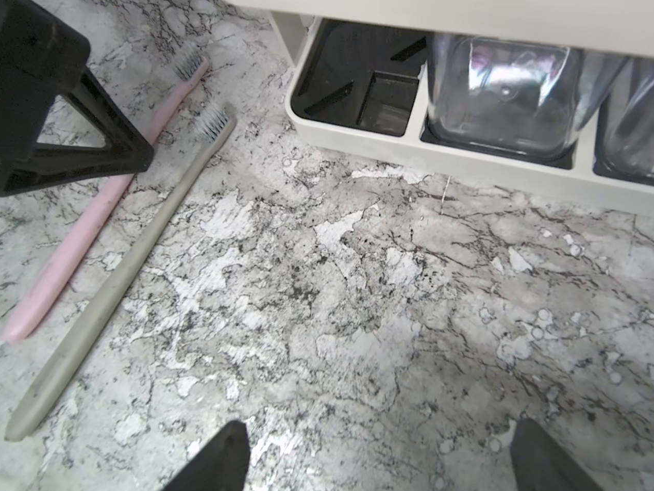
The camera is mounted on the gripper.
From the camera, how far is the point at <609, 296>, in centimeters?

13.4

From the camera, how far is the toothbrush holder at <542, 0>, in centimeters?

8.1

From the camera, how far is the point at <263, 453>, in centimeters?

15.9

From the camera, how far is the point at <48, 325>, in centimeters?

21.5

From the camera, how far is the point at <95, 346>, in centimeters?

20.1

